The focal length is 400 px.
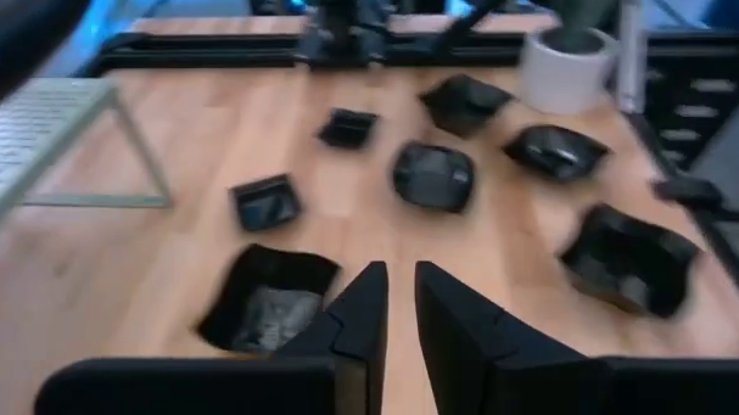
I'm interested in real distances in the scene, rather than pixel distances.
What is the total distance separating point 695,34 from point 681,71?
7.0 centimetres

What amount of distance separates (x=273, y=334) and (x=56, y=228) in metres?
0.264

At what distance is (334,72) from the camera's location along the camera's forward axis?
0.584 meters

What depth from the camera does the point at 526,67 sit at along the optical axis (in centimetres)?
49.1

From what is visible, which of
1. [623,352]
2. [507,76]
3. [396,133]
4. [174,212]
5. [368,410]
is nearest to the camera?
[368,410]

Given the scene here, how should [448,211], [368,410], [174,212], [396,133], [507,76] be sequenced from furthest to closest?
[507,76] → [396,133] → [174,212] → [448,211] → [368,410]

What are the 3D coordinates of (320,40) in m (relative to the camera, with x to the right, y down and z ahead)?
(-0.072, -0.247, 0.585)

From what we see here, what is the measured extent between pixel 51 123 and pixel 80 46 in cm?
47.8

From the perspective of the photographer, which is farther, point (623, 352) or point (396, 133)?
point (396, 133)

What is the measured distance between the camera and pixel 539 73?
47.3cm

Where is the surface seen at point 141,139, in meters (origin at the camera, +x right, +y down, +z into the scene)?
(-0.203, -0.061, 0.349)

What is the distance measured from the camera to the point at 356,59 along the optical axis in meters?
0.571

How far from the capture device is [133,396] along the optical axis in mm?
35

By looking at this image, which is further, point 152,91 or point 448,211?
point 152,91

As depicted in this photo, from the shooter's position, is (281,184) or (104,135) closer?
(281,184)

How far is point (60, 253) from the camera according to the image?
14.31 inches

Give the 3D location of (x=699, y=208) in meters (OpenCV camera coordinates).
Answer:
(0.318, 0.001, 0.378)

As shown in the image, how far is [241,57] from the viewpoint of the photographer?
1.954 ft

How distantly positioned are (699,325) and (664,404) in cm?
35.0

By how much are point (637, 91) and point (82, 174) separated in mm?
673

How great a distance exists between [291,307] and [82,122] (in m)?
0.203

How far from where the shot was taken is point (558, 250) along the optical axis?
35.0cm

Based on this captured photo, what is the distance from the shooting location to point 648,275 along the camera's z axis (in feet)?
1.075
